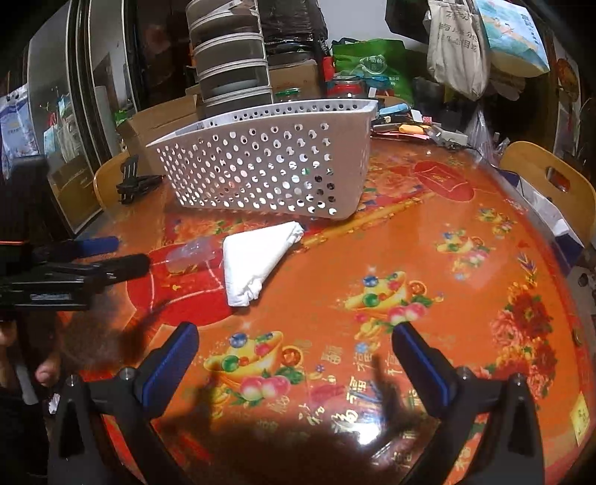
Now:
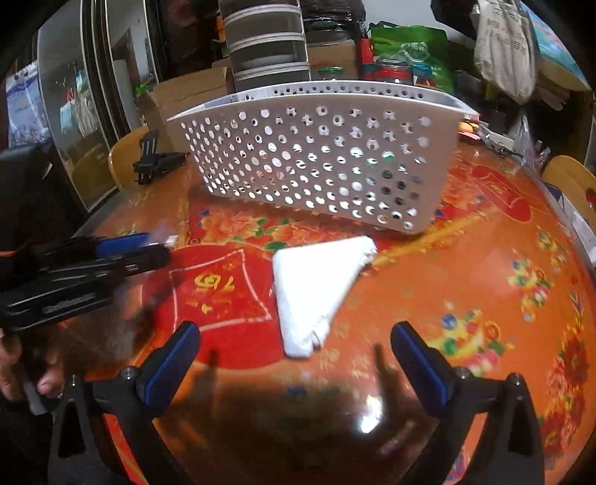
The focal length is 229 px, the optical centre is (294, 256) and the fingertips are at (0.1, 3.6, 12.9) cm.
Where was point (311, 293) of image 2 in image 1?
[246, 261]
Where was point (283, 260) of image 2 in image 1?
[228, 242]
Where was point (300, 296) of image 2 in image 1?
[238, 263]
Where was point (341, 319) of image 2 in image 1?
[275, 282]
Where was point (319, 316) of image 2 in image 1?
[252, 276]
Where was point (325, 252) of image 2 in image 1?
[259, 234]
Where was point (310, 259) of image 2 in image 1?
[247, 239]
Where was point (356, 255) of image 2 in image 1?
[285, 236]
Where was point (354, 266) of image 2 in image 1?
[283, 243]
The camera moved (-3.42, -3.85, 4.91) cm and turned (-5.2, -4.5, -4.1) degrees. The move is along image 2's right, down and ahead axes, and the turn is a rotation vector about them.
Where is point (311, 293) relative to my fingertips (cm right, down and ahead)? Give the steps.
Same point in image 1: (246, 261)
Lens distortion: small
Without the rotation = (246, 261) rotated by (5.2, 4.5, 4.1) degrees = (265, 237)
Parallax in y = 237 − 293 = -56 px
Pixels from centre = 237 − 256 = -19 px
Depth = (focal length × move down − pixels from centre × move ahead) ÷ parallax = (229 × (-3.85) − (-19) × 4.91) ÷ (-56) = (-881.65 − (-93.29)) ÷ (-56) = -788.36 ÷ (-56) = 14.1 cm
Right of the camera = (x − centre x) × depth ÷ focal length = (311 − 294) × 14.1 ÷ 229 = 1.0 cm
Down from the camera = (y − centre y) × depth ÷ focal length = (293 − 256) × 14.1 ÷ 229 = 2.3 cm
From the fingertips = (right, down, depth) − fingertips = (1.0, 2.3, 14.1) − (0.1, 3.6, 12.9) = (0.9, -1.3, 1.2) cm
Between the fingers? maybe
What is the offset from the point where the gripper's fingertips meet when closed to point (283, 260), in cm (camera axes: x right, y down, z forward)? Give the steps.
Same point in image 1: (228, 242)
Lens distortion: small
Without the rotation = (228, 242) rotated by (5.2, 4.5, 4.1) degrees = (248, 217)
Parallax in y = 217 − 260 = -43 px
Pixels from centre = 217 − 256 = -39 px
Depth = (focal length × move down − pixels from centre × move ahead) ÷ parallax = (229 × (-3.85) − (-39) × 4.91) ÷ (-43) = (-881.65 − (-191.49)) ÷ (-43) = -690.16 ÷ (-43) = 16.1 cm
Right of the camera = (x − centre x) × depth ÷ focal length = (283 − 294) × 16.1 ÷ 229 = -0.8 cm
Down from the camera = (y − centre y) × depth ÷ focal length = (260 − 256) × 16.1 ÷ 229 = 0.3 cm
From the fingertips = (right, down, depth) − fingertips = (-0.8, 0.3, 16.1) − (0.1, 3.6, 12.9) = (-0.9, -3.3, 3.2) cm
Between the fingers? no
